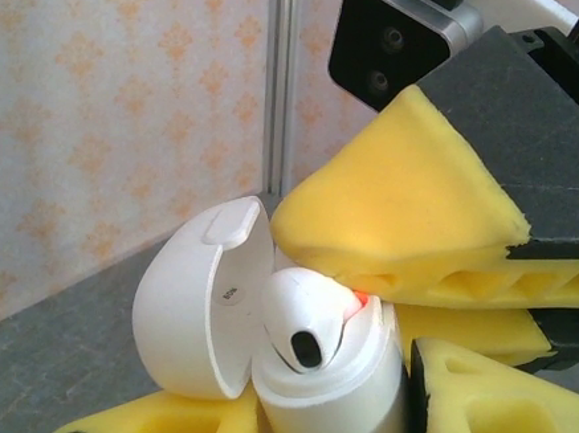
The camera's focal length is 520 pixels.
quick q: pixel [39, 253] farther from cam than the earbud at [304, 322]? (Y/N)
Y
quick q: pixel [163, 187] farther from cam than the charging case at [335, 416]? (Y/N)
Y
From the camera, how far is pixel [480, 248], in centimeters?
7.5 centimeters
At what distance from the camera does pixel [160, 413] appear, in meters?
0.072 meters
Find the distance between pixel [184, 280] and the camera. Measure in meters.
0.075 meters
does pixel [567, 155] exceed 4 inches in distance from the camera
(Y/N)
N
